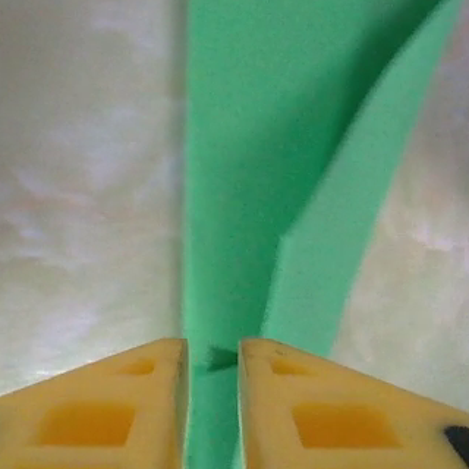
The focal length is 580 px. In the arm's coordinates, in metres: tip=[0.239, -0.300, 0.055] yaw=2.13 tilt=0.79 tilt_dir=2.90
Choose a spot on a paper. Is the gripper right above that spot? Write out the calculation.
Paper: at (312, 56)
Going straight down, the gripper lands at: (103, 281)
Offset right in the picture: about 0.056 m
Offset up in the picture: about 0.056 m
Picture right, in the arm's axes = (cos(yaw), sin(yaw)) = (cos(2.13), sin(2.13)) = (-0.531, 0.848)
Picture up, in the arm's axes = (-sin(yaw), cos(yaw)) = (-0.848, -0.531)
Move = offset right * picture right + offset up * picture up = 0.056 * (-0.531, 0.848) + 0.056 * (-0.848, -0.531) = (-0.077, 0.018) m
Target = tip + move = (0.239, -0.300) + (-0.077, 0.018) = (0.162, -0.282) m
Distance to move = sqrt((-0.077)^2 + 0.018^2) = 0.079 m
Lined up (within 0.02 m)? 0.079 >= 0.02, so no
